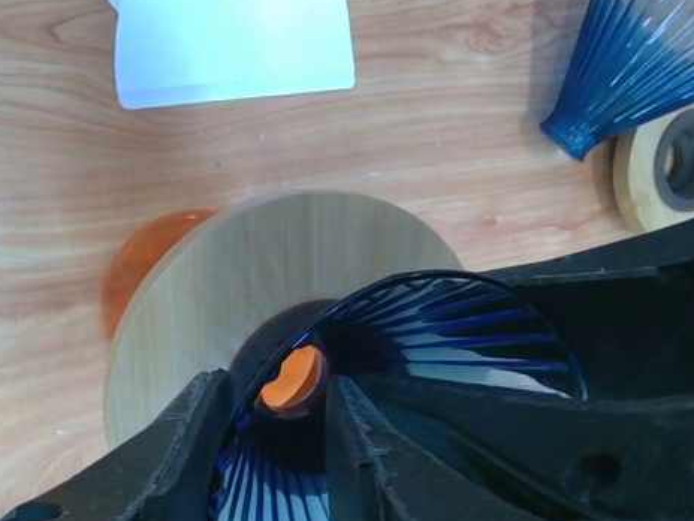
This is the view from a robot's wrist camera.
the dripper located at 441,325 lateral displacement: Right: 4.1 cm.
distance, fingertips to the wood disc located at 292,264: 3.8 cm.
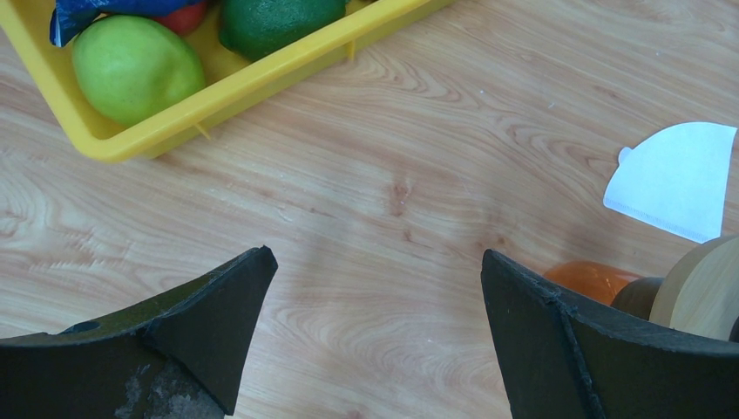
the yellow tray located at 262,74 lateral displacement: Left: 7.0 cm.
